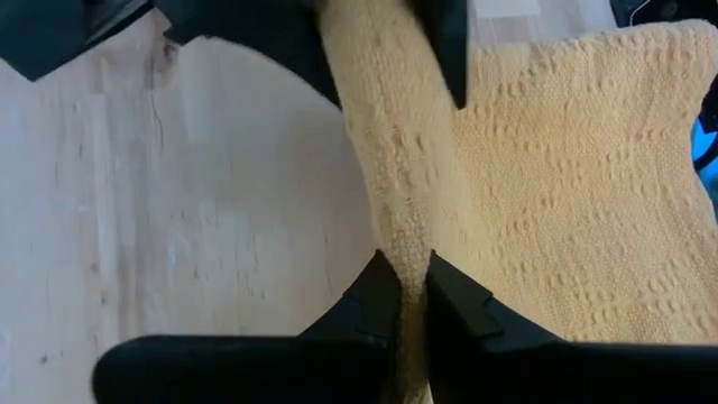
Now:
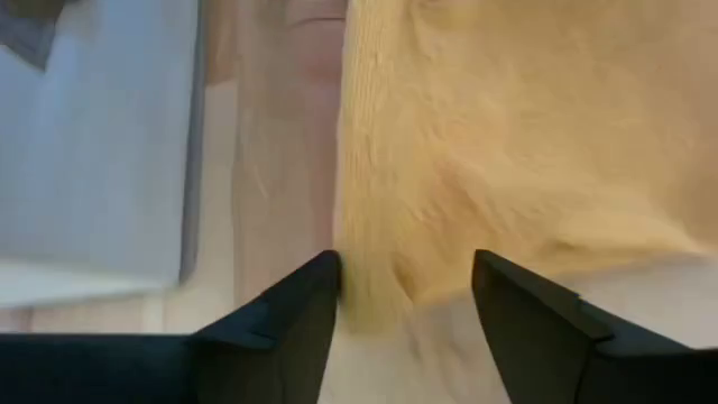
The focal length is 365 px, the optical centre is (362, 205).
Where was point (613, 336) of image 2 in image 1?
on the gripper
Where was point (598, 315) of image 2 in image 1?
on the gripper
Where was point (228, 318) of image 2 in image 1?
on the gripper
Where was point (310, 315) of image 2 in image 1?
on the gripper
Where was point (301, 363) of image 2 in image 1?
on the gripper
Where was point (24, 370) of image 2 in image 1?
on the gripper
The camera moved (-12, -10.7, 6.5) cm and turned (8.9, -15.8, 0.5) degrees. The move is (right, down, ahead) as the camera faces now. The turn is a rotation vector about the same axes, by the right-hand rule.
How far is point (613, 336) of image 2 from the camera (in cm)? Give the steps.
Same point in image 1: it moves with the camera, so can't triangulate
Depth: about 5.8 cm
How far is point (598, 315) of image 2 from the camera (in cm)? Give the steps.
Same point in image 1: it moves with the camera, so can't triangulate
Depth: about 6.5 cm
